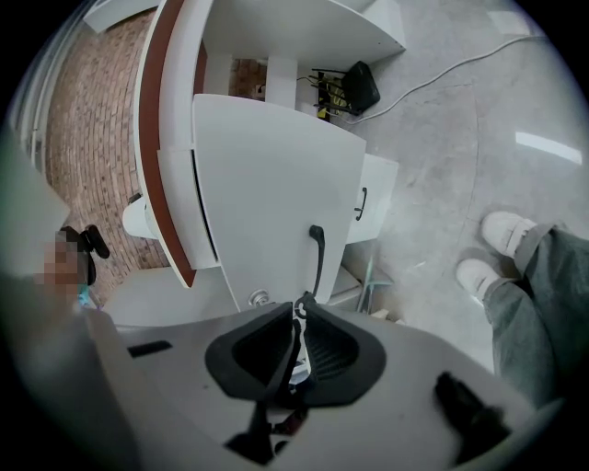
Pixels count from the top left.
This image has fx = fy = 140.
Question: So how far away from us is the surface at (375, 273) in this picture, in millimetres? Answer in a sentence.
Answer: The distance from the camera to the surface at (375, 273) is 573 mm.

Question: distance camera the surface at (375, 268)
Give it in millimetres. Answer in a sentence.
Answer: Measured from the camera, the surface at (375, 268) is 586 mm away.

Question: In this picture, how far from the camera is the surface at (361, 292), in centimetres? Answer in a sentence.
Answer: Relative to the camera, the surface at (361, 292) sits at a depth of 59.5 cm.

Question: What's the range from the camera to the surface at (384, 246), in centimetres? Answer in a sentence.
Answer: The surface at (384, 246) lies at roughly 53.5 cm from the camera.

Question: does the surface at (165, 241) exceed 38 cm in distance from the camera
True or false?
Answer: False.

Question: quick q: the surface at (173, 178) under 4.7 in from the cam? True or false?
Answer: False.

